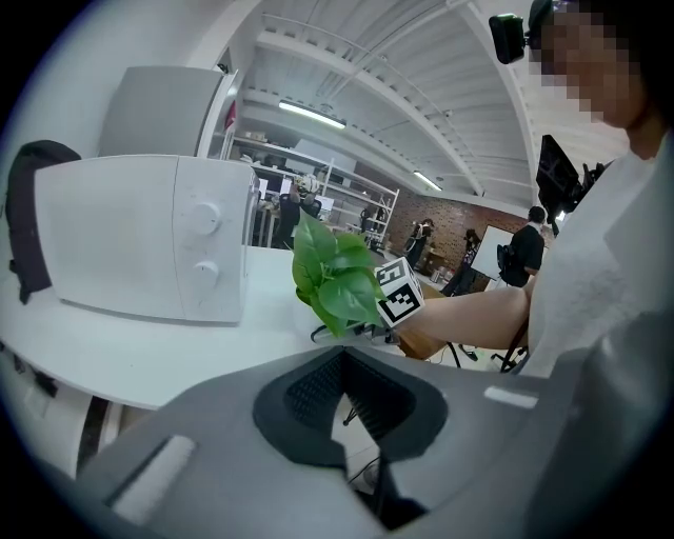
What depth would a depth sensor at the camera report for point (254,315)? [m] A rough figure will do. 0.29 meters
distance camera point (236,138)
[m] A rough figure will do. 1.95 meters
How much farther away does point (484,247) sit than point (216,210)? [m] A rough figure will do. 2.16 meters
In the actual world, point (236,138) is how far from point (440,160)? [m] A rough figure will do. 4.21 meters
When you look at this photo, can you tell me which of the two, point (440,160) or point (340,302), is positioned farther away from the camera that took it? point (440,160)
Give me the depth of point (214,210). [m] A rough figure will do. 0.15 meters
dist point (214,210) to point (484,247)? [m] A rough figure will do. 3.52 meters
